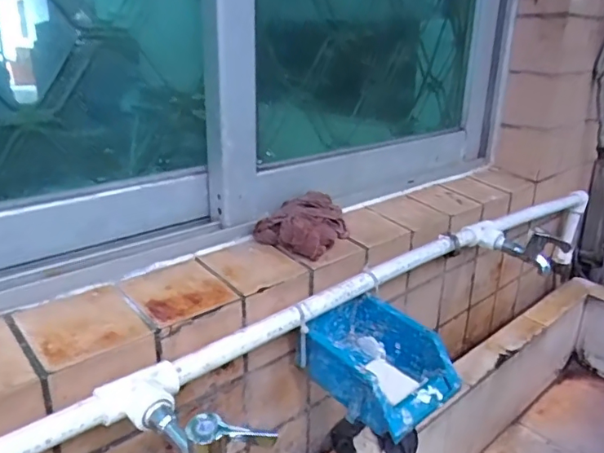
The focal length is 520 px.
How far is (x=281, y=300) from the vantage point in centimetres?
61.5

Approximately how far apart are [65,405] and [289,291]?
10.49 inches

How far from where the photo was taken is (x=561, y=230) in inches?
45.80

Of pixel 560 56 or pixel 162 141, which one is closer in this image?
pixel 162 141

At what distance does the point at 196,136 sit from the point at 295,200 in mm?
157

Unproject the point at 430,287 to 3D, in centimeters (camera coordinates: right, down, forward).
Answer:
(21.5, 10.2, 86.3)

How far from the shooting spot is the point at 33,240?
1.781 feet

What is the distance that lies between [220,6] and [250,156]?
18.1cm

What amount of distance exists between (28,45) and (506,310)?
97.5cm

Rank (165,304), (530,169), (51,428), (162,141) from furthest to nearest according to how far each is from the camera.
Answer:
(530,169) > (162,141) > (165,304) > (51,428)

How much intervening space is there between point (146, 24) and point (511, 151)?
758 mm

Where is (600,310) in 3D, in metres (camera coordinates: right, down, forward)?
(0.675, 0.191, 1.166)

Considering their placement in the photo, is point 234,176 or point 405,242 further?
point 405,242

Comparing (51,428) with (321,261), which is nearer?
(51,428)

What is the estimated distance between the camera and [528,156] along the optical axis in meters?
1.04

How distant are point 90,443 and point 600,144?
1.13m

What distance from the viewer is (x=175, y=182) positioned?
0.65m

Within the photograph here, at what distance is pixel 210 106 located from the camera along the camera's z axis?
62.6 centimetres

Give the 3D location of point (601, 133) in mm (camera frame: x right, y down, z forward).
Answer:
(650, -202, 1116)

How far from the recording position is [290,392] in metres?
0.67

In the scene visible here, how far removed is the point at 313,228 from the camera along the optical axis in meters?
0.65

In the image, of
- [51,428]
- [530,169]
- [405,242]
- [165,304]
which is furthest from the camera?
[530,169]

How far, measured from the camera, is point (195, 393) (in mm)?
556
